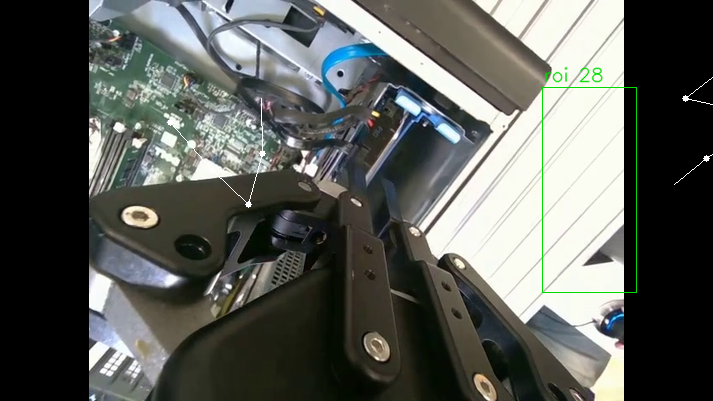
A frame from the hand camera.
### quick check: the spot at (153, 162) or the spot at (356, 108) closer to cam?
It looks like the spot at (356, 108) is nearer.

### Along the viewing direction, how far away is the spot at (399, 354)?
0.066 m or so.

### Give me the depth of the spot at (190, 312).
Around 0.066 m.

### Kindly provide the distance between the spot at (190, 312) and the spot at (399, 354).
Around 0.043 m, point to point.

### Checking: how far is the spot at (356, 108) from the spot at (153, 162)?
Roughly 0.262 m.

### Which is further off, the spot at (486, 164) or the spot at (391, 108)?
The spot at (486, 164), by depth.

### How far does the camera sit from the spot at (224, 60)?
Roughly 0.328 m.

